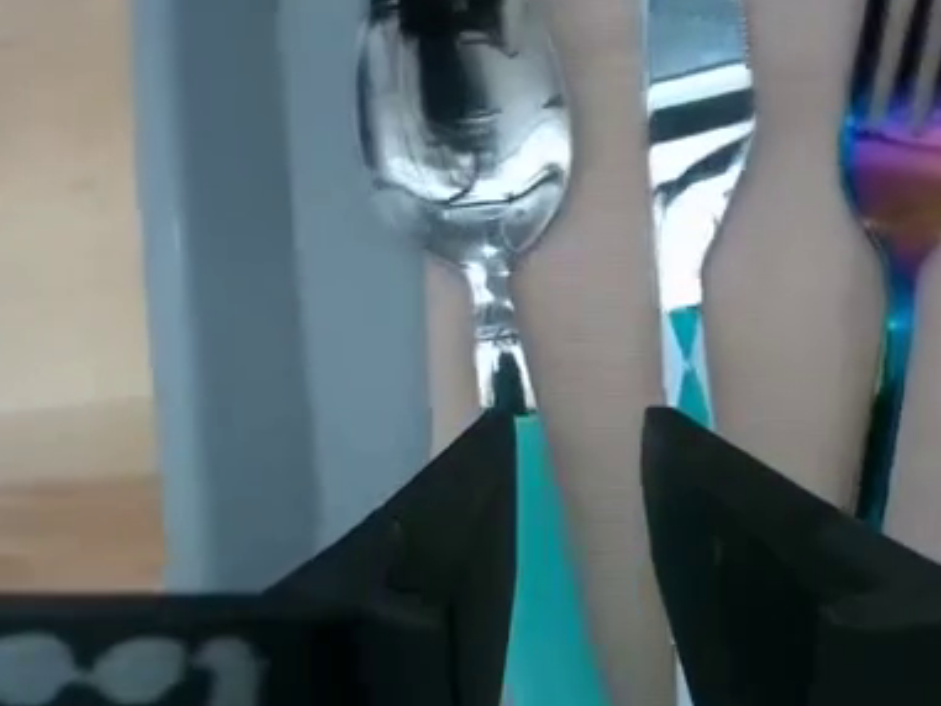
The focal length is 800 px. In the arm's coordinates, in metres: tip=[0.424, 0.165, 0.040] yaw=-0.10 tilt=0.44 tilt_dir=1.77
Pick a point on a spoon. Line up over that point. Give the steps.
Spoon: at (458, 65)
Where the gripper would land: (599, 425)
Offset right in the picture ≈ -0.024 m
Offset up in the picture ≈ 0.065 m
Picture right, in the arm's axes = (cos(yaw), sin(yaw)) = (cos(-0.10), sin(-0.10)) = (0.995, -0.100)
Picture up, in the arm's axes = (-sin(yaw), cos(yaw)) = (0.100, 0.995)
Move = offset right · picture right + offset up · picture up = -0.024 · (0.995, -0.100) + 0.065 · (0.100, 0.995) = (-0.017, 0.067) m
Goal = tip + move = (0.424, 0.165) + (-0.017, 0.067) = (0.407, 0.232) m
Distance to move = √((-0.017)² + 0.067²) = 0.069 m
Lined up before moving (within 0.02 m)? 0.069 ≥ 0.02, so no
